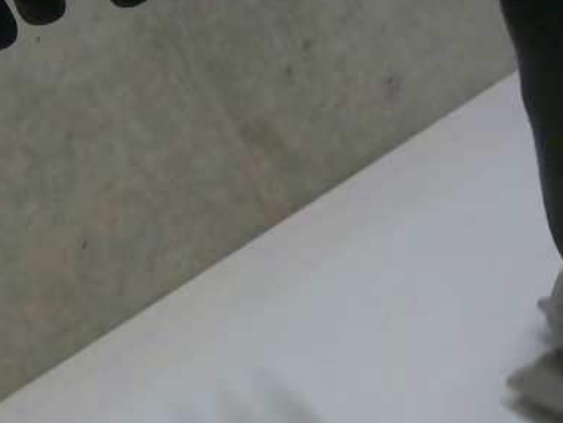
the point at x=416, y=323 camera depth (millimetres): 374
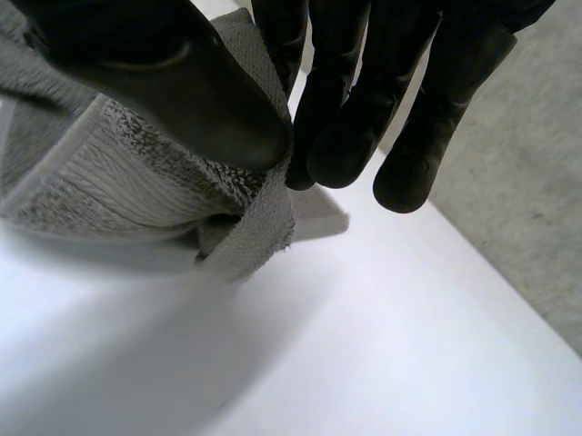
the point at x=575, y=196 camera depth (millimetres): 532
